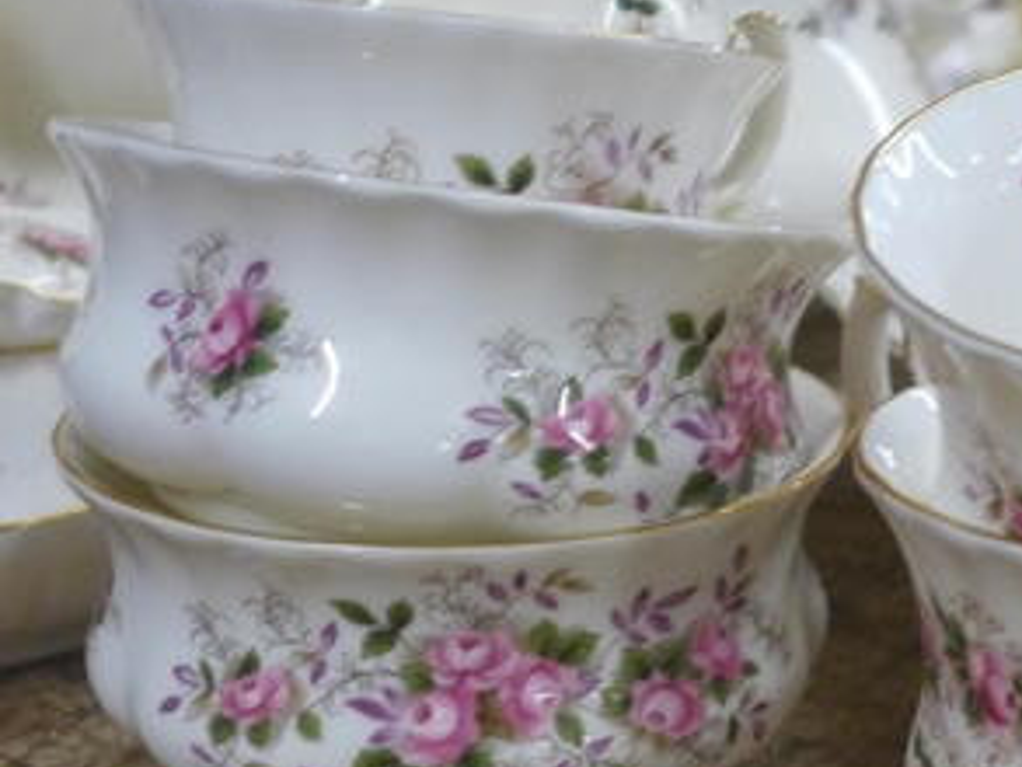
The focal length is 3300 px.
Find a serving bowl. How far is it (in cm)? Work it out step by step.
Location: (423, 350)
Edges: (81, 315), (786, 385)
Size in the image = √((786 - 81)² + (385 - 315)²) = 708 px
Real size ≈ 9.7 cm
Distance from the camera = focal length × real size / size in the image = 3300 × 9.7 / 708 = 45.2 cm
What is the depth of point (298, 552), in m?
0.449
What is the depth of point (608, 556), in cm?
46.0
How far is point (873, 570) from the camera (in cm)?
60.4
